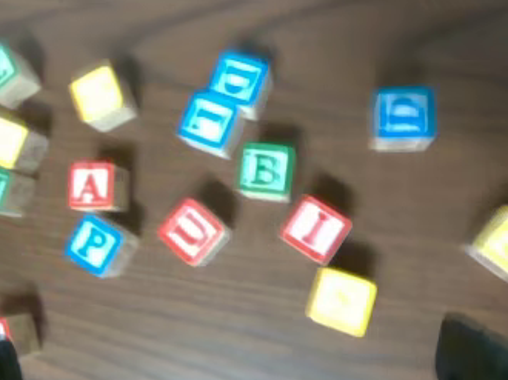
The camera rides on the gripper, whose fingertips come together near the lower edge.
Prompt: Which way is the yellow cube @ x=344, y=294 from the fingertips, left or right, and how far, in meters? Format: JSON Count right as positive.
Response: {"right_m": 0.072}

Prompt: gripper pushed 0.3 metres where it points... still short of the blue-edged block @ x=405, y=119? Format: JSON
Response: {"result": false}

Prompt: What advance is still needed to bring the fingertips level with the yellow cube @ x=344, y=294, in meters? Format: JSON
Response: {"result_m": 0.156}

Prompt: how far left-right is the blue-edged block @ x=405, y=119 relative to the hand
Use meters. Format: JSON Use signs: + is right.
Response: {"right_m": 0.108}

